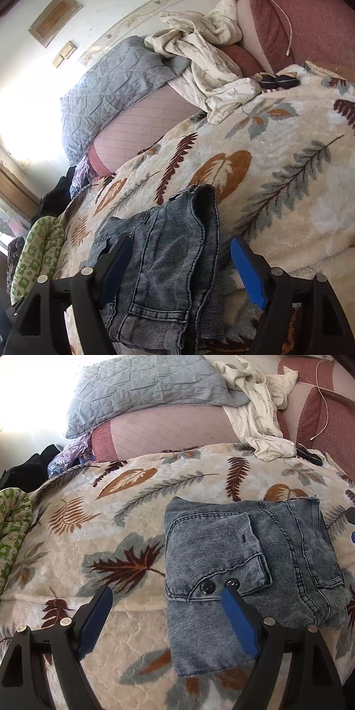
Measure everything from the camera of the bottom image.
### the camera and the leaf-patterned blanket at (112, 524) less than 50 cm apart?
yes

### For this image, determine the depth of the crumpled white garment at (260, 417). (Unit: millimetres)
446 mm

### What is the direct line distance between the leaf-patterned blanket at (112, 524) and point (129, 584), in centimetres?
14.1 cm

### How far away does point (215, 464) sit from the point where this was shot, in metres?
0.422 m

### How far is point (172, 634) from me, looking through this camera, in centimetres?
13.4 cm

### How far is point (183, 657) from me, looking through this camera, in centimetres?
11.3 cm

